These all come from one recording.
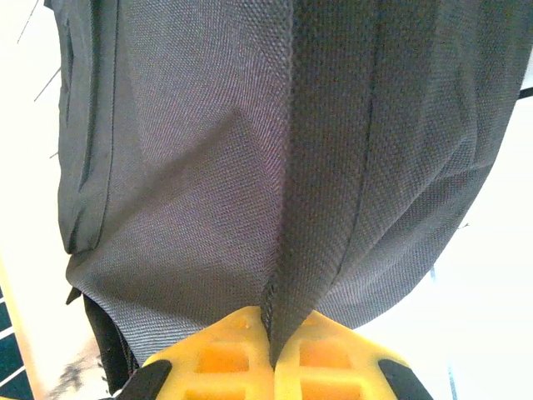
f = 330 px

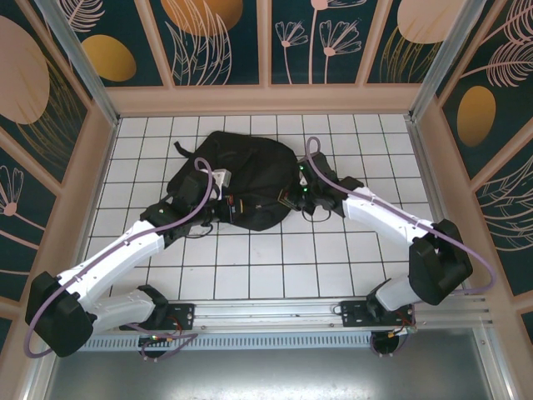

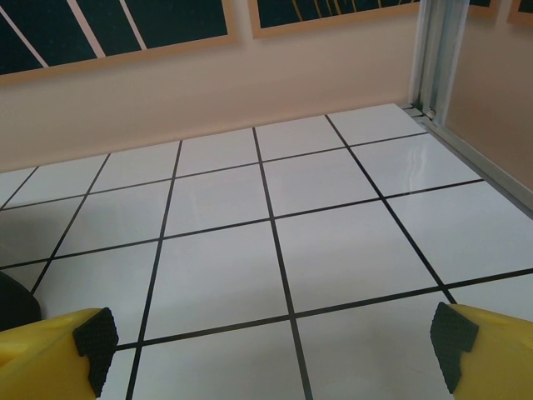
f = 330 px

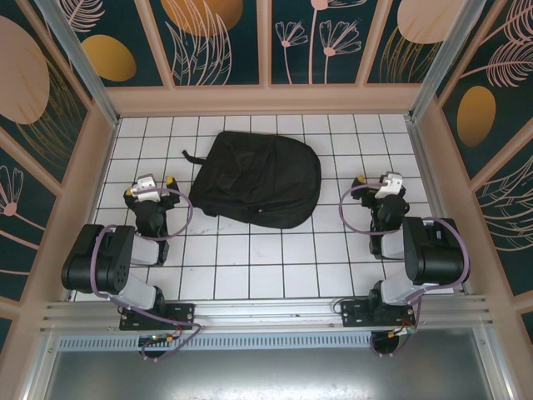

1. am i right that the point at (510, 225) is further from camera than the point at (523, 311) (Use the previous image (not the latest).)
Yes
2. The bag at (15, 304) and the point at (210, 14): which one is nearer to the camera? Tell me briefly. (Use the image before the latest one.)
The bag at (15, 304), by the look of it.
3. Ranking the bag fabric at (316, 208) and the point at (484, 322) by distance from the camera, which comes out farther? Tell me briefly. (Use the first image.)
the point at (484, 322)
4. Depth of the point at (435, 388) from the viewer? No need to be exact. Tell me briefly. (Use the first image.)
20 cm or so.
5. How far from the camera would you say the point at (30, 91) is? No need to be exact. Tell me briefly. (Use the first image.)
Roughly 59 cm from the viewpoint.
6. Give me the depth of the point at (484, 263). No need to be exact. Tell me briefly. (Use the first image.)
Estimated at 17 cm.
